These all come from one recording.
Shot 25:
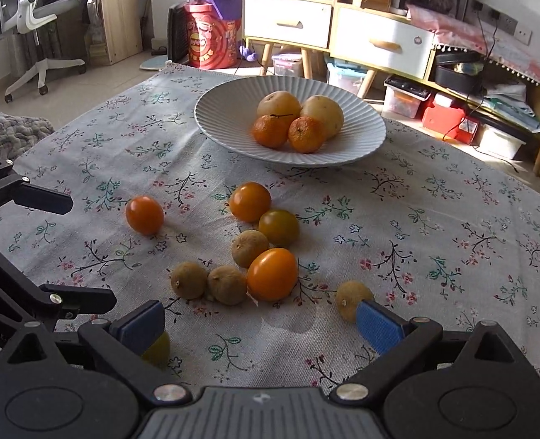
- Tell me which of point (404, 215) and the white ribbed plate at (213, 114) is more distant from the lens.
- The white ribbed plate at (213, 114).
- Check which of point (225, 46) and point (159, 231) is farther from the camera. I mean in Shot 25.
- Point (225, 46).
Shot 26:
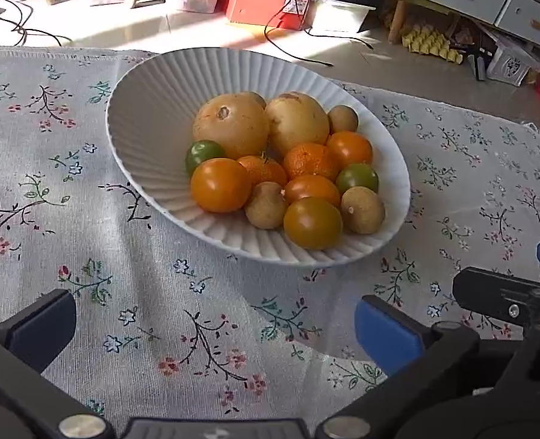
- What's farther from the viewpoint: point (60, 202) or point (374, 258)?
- Point (374, 258).
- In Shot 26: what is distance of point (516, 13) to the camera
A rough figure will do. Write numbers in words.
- One hundred thirty-one centimetres.
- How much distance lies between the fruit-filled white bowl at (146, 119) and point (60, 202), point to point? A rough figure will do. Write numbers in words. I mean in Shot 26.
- Eight centimetres.
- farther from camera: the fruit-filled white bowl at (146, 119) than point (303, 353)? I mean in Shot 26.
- Yes.
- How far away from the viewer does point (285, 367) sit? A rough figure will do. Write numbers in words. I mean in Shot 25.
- Sixteen centimetres.
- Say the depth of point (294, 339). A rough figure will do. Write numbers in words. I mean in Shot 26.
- Twenty-four centimetres.
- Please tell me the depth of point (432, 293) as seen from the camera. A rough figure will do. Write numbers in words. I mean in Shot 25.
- Twenty-one centimetres.
